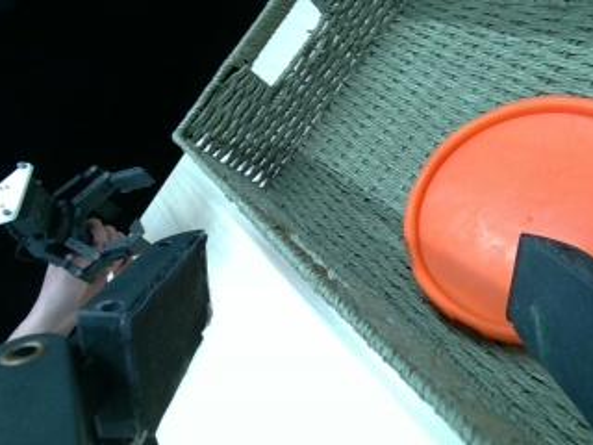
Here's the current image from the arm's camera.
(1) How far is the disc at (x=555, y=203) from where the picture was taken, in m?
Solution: 0.221m
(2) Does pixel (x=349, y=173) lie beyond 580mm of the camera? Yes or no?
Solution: No
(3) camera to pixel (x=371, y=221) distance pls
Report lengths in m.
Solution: 0.321m
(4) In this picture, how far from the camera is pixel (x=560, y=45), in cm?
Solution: 26.9cm
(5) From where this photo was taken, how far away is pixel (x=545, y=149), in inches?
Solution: 9.1in
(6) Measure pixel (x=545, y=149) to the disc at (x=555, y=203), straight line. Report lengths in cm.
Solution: 3.5cm
